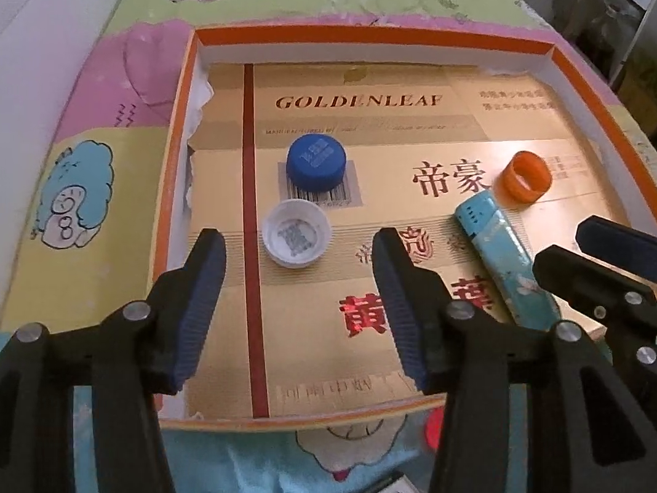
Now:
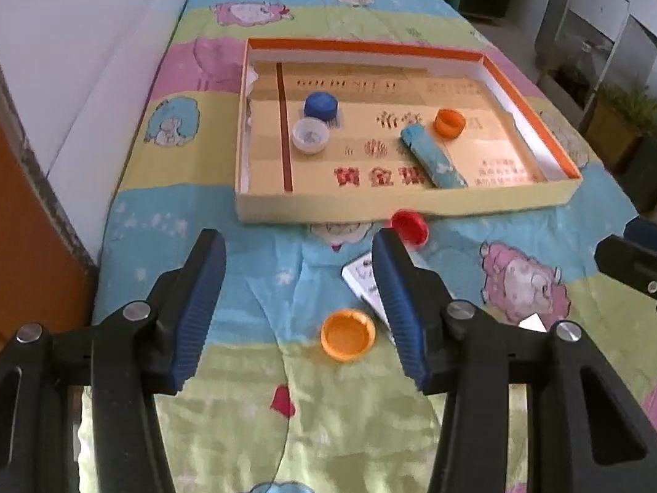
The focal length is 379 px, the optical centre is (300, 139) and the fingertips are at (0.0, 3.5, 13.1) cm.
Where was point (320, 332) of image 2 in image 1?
out of view
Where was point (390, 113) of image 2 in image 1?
[434, 164]
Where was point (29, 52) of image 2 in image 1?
out of view
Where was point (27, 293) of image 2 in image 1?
out of view
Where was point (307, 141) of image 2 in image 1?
[292, 246]
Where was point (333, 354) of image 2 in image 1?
out of view
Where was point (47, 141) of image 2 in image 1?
out of view
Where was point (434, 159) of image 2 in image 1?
[513, 265]
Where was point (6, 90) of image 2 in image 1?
out of view
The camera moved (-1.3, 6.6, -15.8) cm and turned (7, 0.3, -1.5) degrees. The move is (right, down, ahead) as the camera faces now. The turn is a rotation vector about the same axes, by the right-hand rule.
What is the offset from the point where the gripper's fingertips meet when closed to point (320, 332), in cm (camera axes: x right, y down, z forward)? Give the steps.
In image 1: out of view, so can't triangulate
Depth by eye ≈ 19.9 cm
Right of the camera ≈ 1.2 cm
Down from the camera ≈ 11.2 cm
From the fingertips = (right, down, depth) − fingertips = (1.2, 11.2, 19.9) − (0.0, 3.5, 13.1) = (1.2, 7.7, 6.8) cm
Between the fingers? no
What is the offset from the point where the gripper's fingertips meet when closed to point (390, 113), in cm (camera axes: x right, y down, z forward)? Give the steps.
In image 1: (434, 164)
Lens distortion: small
Corrected for the turn = (434, 164) rotated by (-7, -0.3, 1.5) degrees = (433, 215)
Parallax in y = 215 − 113 = 102 px
Pixels from centre = 215 − 139 = 76 px
Depth = (focal length × move down − pixels from centre × move ahead) ÷ parallax = (379 × 6.6 − 76 × (-15.8)) ÷ 102 = (2501.4 − (-1200.8)) ÷ 102 = 3702.2 ÷ 102 = 36.3 cm
Right of the camera ≈ 8.8 cm
Down from the camera ≈ -2.5 cm
From the fingertips = (right, down, depth) − fingertips = (8.8, -2.5, 36.3) − (0.0, 3.5, 13.1) = (8.8, -6.0, 23.2) cm
Between the fingers? no
